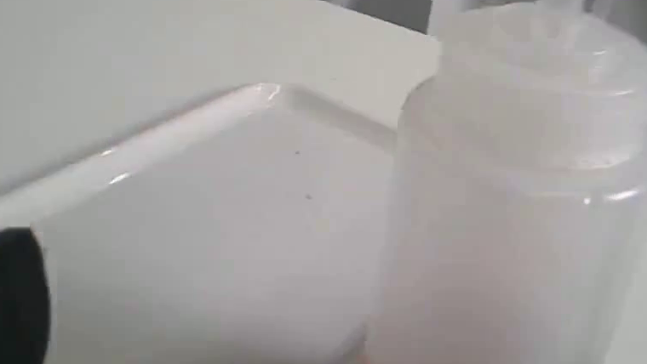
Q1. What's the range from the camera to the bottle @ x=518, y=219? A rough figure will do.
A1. 18 centimetres

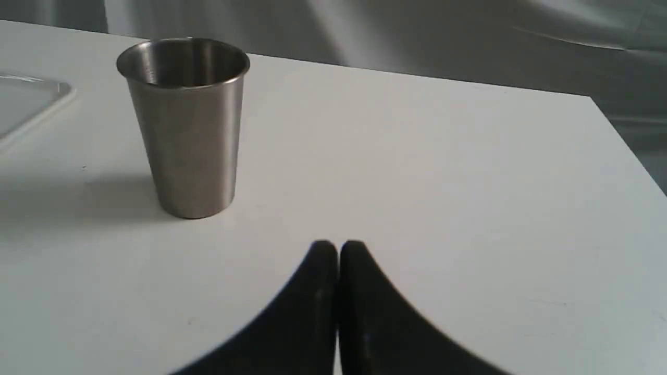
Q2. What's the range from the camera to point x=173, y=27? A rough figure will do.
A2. 118 centimetres

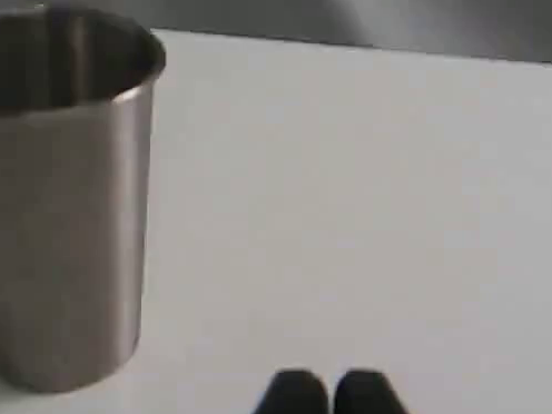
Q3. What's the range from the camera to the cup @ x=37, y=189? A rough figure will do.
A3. 33 centimetres

